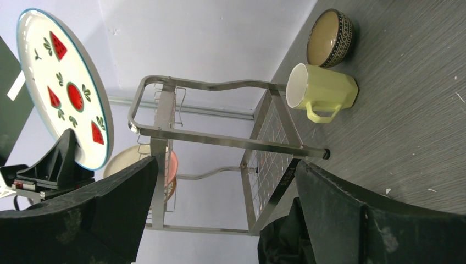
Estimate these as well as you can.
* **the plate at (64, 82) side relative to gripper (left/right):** left
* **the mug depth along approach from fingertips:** 23.6 cm
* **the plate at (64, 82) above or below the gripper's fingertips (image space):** above
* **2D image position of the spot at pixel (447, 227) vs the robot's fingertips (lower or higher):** lower
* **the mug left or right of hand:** right
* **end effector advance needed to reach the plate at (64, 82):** 15.8 cm
